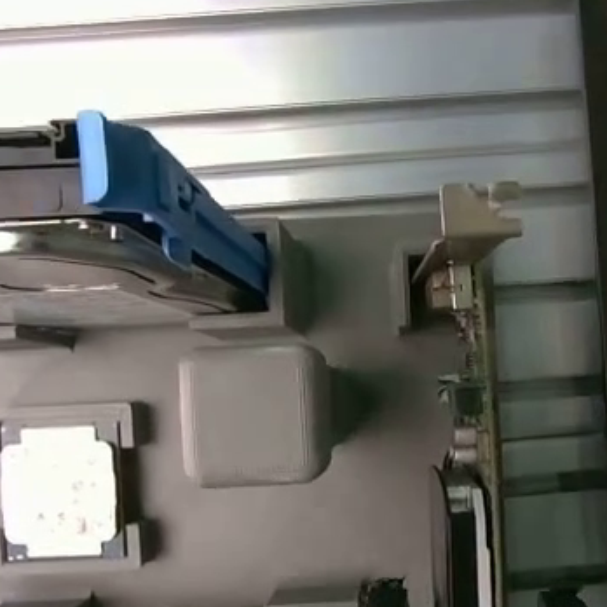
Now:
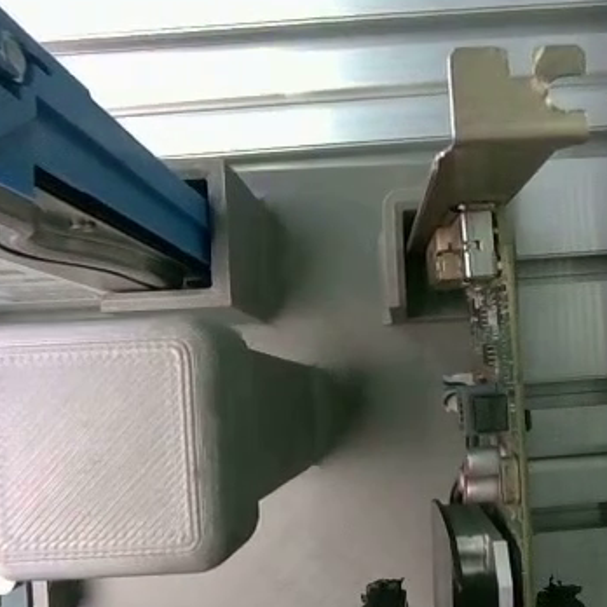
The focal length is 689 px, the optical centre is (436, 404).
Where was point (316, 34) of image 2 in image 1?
[339, 111]
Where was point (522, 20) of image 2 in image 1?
[498, 101]
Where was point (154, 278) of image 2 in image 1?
[229, 305]
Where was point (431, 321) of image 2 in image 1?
[428, 334]
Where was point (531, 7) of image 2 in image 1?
[505, 91]
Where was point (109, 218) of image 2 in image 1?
[215, 271]
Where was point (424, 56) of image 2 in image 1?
[415, 130]
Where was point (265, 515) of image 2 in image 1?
[301, 482]
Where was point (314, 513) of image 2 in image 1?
[339, 481]
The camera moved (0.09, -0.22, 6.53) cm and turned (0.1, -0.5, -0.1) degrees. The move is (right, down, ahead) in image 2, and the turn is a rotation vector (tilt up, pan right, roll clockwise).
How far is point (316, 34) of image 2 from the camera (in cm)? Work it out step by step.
Match in image 1: (339, 111)
Lens distortion: small
Without the rotation = (339, 111) rotated by (-0.1, 0.5, 0.1) degrees = (346, 113)
Shift in y = 113 - 34 = 79 px
Pixels from centre = 113 - 404 = -291 px
Depth = (focal length * move down - pixels from centre * move ahead) / shift = (689 * (-0.22) - (-291) * 6.53) / 79 = (-151.58 - (-1900.23)) / 79 = 1748.65 / 79 = 22.1 cm
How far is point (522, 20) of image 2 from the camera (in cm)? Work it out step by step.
Match in image 1: (498, 101)
Lens distortion: small
Without the rotation = (498, 101) rotated by (-0.1, 0.5, 0.1) degrees = (505, 102)
Shift in y = 102 - 20 = 82 px
Pixels from centre = 102 - 404 = -302 px
Depth = (focal length * move down - pixels from centre * move ahead) / shift = (689 * (-0.22) - (-302) * 6.53) / 82 = (-151.58 - (-1972.06)) / 82 = 1820.48 / 82 = 22.2 cm
